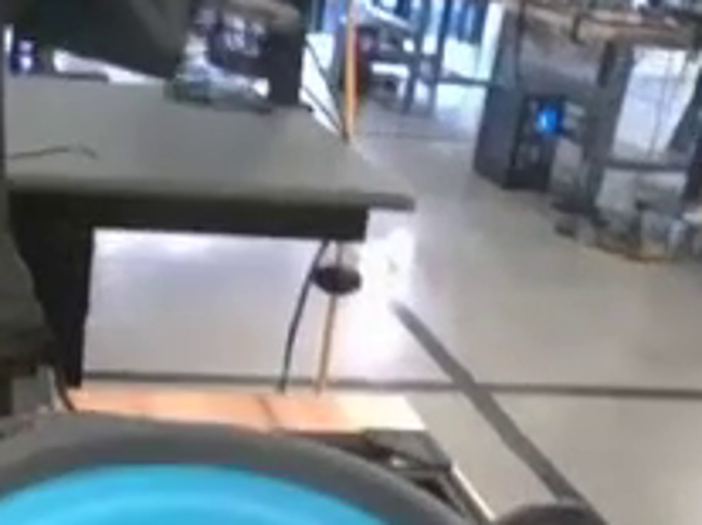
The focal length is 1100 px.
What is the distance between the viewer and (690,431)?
3.252 meters

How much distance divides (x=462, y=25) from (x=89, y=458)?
5.958 m

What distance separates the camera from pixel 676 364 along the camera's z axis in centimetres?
371.5

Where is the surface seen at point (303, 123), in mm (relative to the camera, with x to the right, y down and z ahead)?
(-70, -182, 1515)

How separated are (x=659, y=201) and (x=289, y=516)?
4.728 metres

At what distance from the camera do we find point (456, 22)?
619.1cm

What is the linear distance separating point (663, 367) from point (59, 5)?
3.481 m

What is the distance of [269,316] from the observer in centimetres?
353.9

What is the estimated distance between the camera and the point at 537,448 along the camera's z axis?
2.998 m

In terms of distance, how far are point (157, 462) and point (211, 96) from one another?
1.222m

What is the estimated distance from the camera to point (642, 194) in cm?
505.0

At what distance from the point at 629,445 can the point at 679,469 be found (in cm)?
15.1

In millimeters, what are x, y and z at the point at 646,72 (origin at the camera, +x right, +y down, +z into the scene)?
(1247, -812, 5342)

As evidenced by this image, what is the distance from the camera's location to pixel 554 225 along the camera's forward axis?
16.644ft

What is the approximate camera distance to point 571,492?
9.135 feet

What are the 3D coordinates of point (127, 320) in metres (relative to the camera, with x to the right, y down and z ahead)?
(-0.693, 0.175, 3.352)

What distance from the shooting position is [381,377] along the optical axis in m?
3.263
